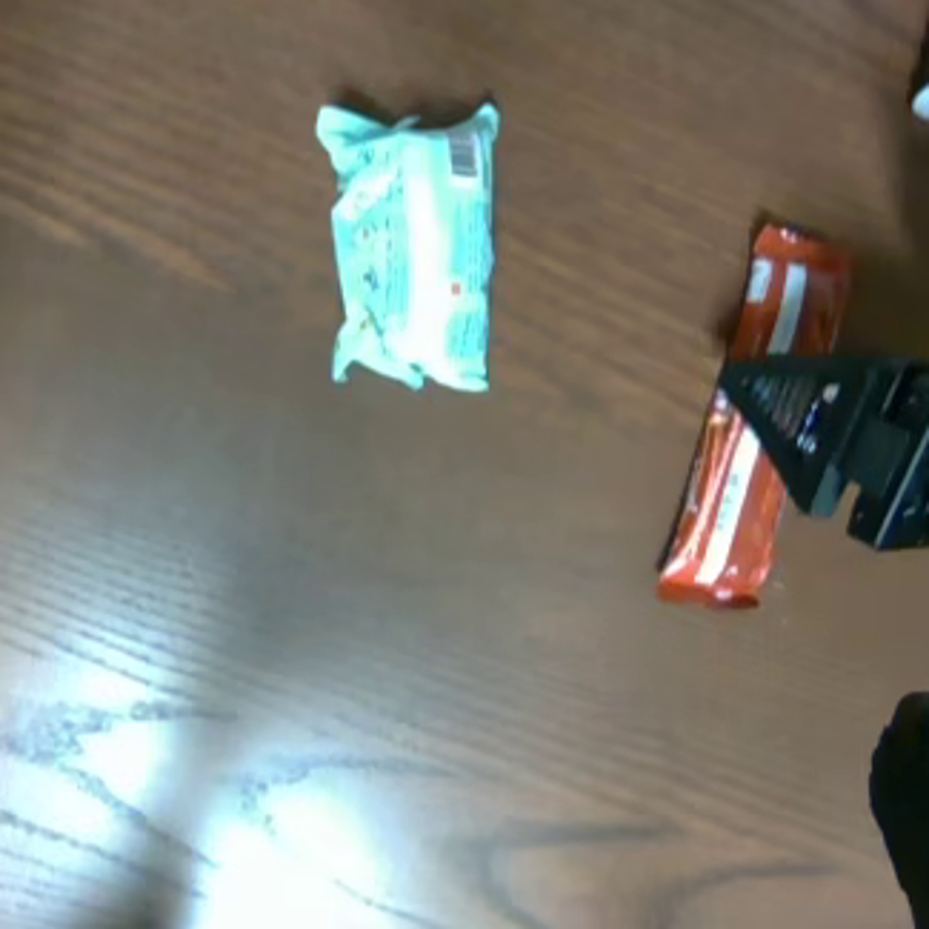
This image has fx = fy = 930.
> Suppose the orange packet at pixel <798, 287> and the teal snack packet at pixel <415, 175> swapped spots. In the image, which side of the orange packet at pixel <798, 287> would the teal snack packet at pixel <415, 175> then be on: right or left?
Right.
> Would a robot that believes the orange packet at pixel <798, 287> is further right than the teal snack packet at pixel <415, 175> in this view be mistaken?
No.
